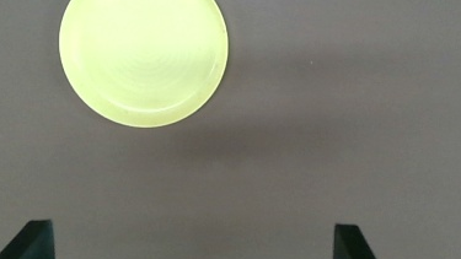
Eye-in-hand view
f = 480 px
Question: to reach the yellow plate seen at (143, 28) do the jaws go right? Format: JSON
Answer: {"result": false}

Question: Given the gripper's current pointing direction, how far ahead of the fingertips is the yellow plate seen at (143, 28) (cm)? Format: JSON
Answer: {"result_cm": 38}

